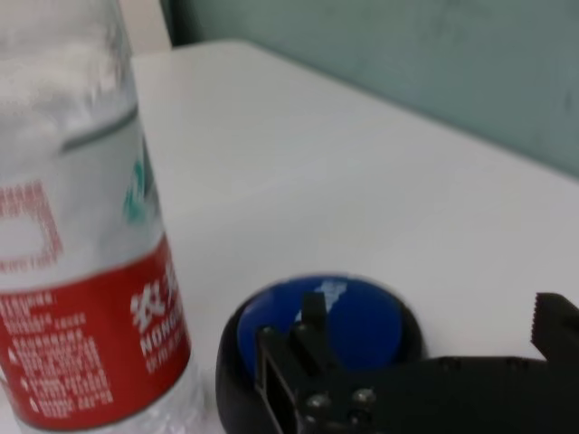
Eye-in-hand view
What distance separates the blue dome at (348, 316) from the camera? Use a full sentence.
The camera sees the blue dome at (348, 316) at a depth of 20.8 cm.
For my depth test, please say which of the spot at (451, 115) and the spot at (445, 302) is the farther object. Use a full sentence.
Between the spot at (451, 115) and the spot at (445, 302), the greater distance from the camera belongs to the spot at (451, 115).
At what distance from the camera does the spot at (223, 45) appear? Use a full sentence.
The picture puts the spot at (223, 45) at a depth of 84.7 cm.
